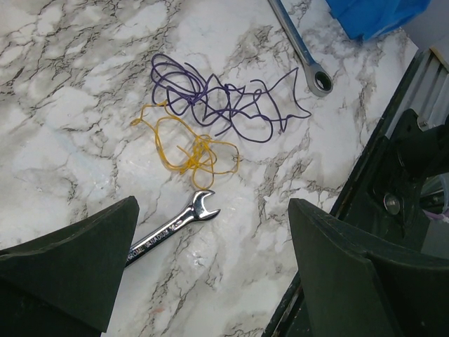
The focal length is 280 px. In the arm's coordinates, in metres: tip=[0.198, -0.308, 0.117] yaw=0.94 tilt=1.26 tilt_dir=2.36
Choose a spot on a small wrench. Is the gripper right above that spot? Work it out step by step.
Small wrench: at (195, 212)
Where the gripper would land: (171, 229)
Gap right in the image ≈ 0.021 m
Gap up in the image ≈ 0.017 m
Image right, in the arm's axes = (cos(yaw), sin(yaw)) = (cos(0.94), sin(0.94)) = (0.590, 0.808)
Image up, in the arm's axes = (-sin(yaw), cos(yaw)) = (-0.808, 0.590)
Move = gap right * image right + gap up * image up = 0.021 * (0.590, 0.808) + 0.017 * (-0.808, 0.590) = (-0.001, 0.027) m
Goal = tip + move = (0.198, -0.308) + (-0.001, 0.027) = (0.197, -0.281) m
Distance to move = sqrt((-0.001)^2 + 0.027^2) = 0.027 m
Lined up (within 0.02 m)? 0.027 >= 0.02, so no
